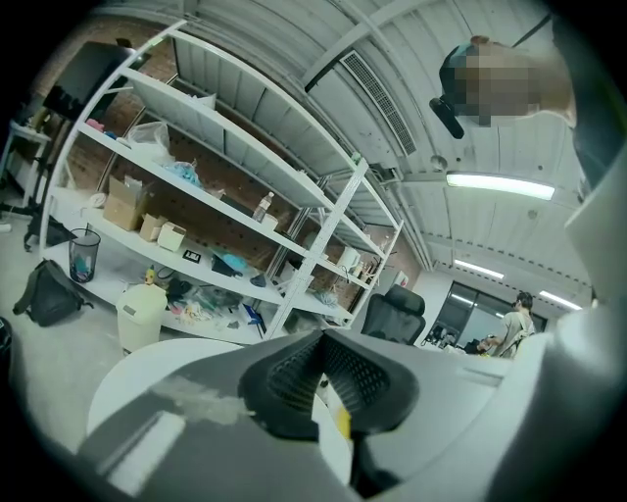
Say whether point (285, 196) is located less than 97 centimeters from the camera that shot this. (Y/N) N
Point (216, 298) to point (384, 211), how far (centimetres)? about 203 centimeters
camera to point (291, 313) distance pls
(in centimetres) about 163 centimeters
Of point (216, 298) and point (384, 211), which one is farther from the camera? point (384, 211)
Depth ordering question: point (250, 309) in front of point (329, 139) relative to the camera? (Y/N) N
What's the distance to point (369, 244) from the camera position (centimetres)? about 168 centimeters
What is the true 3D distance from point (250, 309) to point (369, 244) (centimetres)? about 151 centimeters
